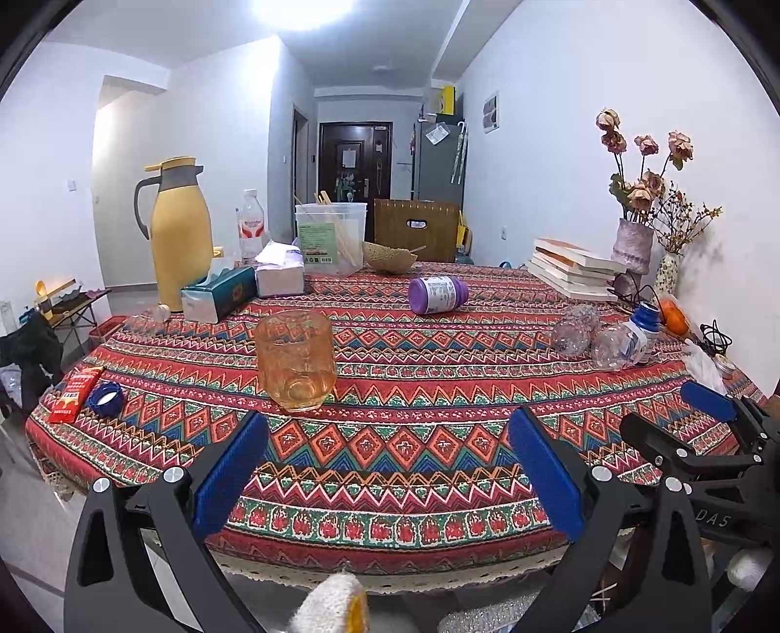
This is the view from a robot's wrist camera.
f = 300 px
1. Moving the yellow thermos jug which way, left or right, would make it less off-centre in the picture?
Right
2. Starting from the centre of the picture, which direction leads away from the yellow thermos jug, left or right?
Right
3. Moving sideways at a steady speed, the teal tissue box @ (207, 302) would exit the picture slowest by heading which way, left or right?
Right
